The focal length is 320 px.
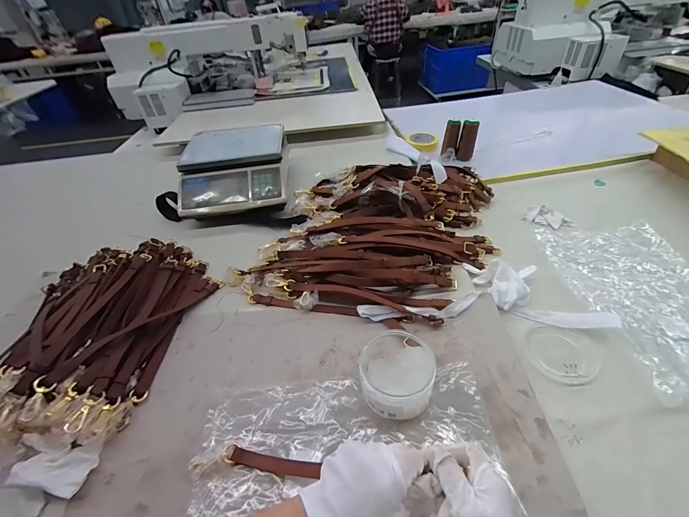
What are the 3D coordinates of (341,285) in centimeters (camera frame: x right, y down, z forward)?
(-0.5, 4.9, 57.9)

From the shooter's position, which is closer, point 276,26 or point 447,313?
point 447,313

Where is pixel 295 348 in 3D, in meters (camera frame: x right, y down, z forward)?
(-0.079, 0.147, 0.515)

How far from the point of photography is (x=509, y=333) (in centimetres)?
49.5

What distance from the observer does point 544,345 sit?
48.8 cm

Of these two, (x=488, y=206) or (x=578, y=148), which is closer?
(x=488, y=206)

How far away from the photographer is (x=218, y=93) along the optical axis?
5.161 ft

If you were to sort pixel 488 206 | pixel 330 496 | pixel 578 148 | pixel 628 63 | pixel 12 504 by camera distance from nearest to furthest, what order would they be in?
pixel 330 496, pixel 12 504, pixel 488 206, pixel 578 148, pixel 628 63

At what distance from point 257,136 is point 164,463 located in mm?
813

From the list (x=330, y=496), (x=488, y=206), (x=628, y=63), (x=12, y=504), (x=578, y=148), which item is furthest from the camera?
(x=628, y=63)

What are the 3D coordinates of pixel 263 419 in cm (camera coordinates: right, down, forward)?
(-10.9, 21.9, 43.0)

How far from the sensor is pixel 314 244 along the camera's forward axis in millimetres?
652

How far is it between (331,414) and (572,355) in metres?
0.369

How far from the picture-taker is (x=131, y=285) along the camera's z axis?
1.929 ft

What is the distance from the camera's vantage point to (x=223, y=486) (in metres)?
0.377

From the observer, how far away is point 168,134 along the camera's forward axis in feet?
4.026

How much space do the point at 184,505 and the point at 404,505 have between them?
26.6cm

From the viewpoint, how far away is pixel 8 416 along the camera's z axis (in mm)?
398

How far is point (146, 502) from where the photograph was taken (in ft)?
1.223

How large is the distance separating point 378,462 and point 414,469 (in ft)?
0.107

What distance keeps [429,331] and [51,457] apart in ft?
1.757

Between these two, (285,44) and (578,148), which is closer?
(578,148)

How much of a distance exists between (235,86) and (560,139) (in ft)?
4.970
